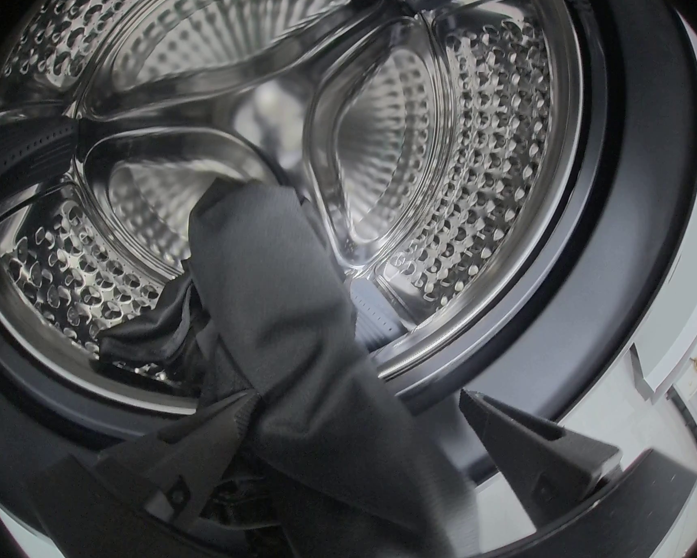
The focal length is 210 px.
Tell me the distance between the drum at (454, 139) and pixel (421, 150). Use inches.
2.3

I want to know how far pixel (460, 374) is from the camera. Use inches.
4.0

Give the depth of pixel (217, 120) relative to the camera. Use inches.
6.5

